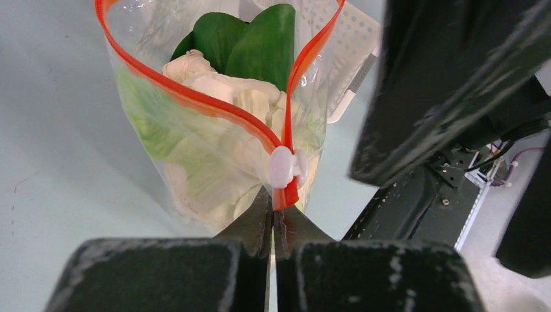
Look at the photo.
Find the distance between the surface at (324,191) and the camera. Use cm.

Around 38.1 cm.

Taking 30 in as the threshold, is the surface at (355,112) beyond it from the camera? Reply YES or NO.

NO

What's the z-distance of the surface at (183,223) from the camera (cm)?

Estimated at 32.2 cm.

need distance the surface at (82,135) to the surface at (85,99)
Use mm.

roughly 51 mm

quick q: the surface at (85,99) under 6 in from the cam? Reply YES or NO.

NO

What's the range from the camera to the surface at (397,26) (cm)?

Its depth is about 8.0 cm.

